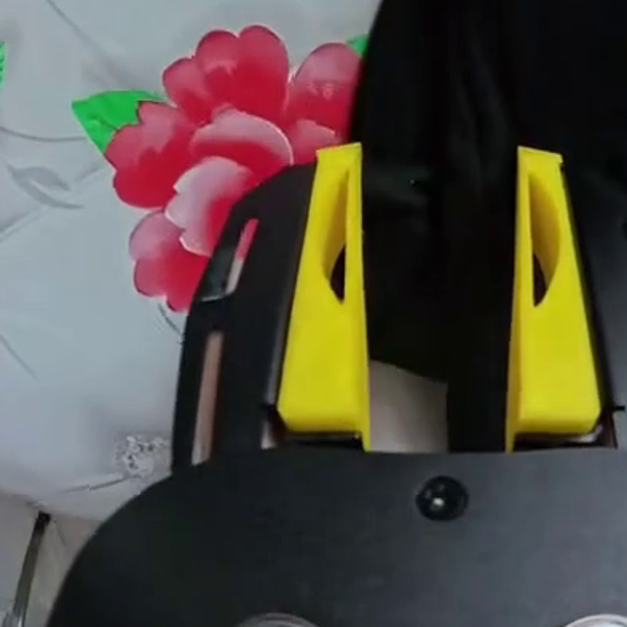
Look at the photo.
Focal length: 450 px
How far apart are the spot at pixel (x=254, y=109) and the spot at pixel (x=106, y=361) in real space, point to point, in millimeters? I get 124mm.
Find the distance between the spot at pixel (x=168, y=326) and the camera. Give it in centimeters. It's roughly 19.2cm from the lens.
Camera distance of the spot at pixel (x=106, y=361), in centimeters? Somewhere near 19.4cm.
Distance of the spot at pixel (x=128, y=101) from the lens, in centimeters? 16.7cm or so.
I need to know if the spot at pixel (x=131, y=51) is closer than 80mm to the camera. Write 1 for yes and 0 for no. 0
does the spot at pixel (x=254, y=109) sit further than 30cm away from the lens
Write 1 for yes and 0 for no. 0
